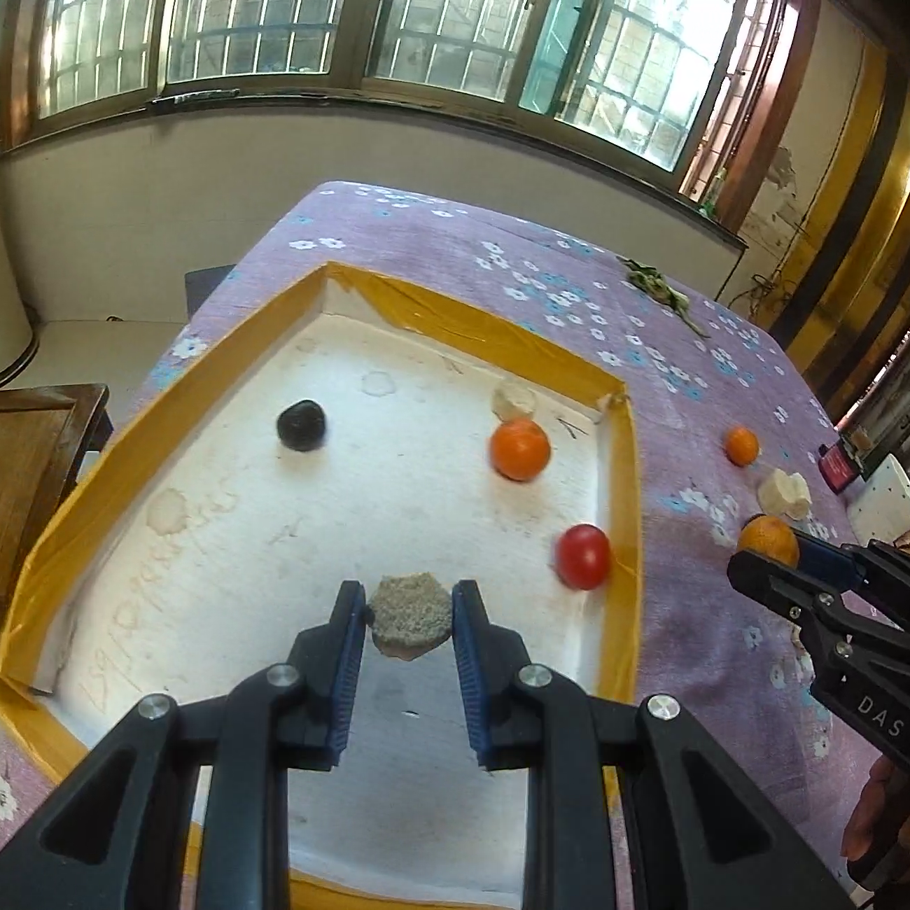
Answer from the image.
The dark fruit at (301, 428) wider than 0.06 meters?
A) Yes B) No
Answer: B
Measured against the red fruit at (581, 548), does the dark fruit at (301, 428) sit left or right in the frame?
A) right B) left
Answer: B
